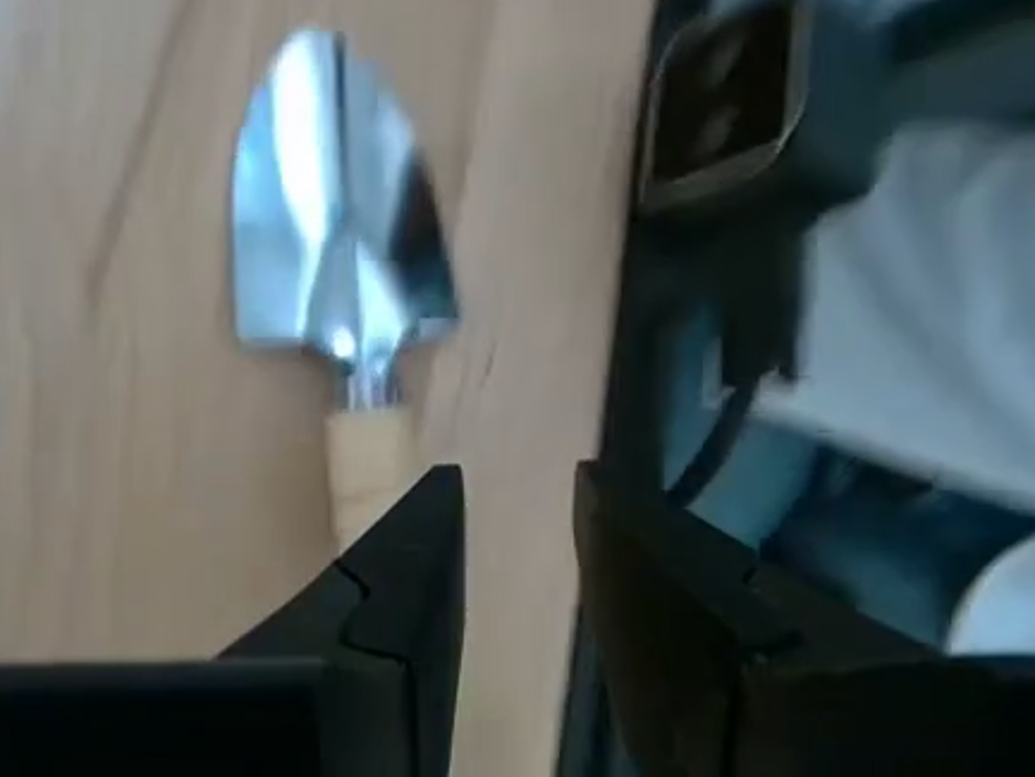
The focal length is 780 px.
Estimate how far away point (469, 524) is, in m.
0.169
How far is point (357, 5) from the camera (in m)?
0.176
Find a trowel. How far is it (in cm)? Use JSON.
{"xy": [343, 271], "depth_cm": 16.3}
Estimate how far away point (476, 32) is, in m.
0.187
